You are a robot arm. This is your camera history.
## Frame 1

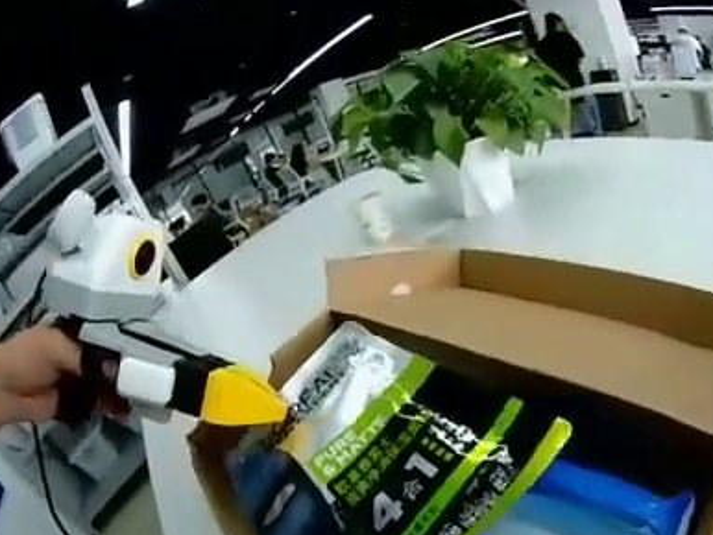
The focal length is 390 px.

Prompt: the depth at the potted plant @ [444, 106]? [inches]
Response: Roughly 20.8 in.

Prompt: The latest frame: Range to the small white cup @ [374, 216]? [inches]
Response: Roughly 27.6 in.

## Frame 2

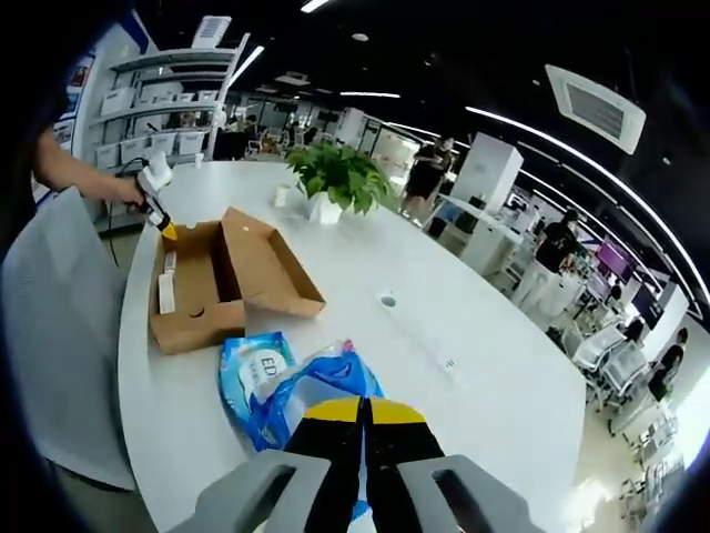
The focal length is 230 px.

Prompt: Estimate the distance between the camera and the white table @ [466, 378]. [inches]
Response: Roughly 17.4 in.

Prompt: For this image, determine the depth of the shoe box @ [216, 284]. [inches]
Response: Roughly 16.6 in.

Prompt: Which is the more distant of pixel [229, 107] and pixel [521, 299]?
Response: Pixel [229, 107].

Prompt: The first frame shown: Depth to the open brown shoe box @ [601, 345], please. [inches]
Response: Roughly 7.6 in.

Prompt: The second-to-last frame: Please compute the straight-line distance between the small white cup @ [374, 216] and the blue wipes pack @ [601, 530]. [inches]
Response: Roughly 25.1 in.

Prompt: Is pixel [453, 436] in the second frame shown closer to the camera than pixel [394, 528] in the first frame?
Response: No.

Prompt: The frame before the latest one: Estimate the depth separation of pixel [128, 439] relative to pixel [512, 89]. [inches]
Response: Roughly 58.9 in.

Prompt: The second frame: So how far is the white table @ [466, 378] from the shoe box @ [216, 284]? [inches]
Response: Roughly 22.2 in.

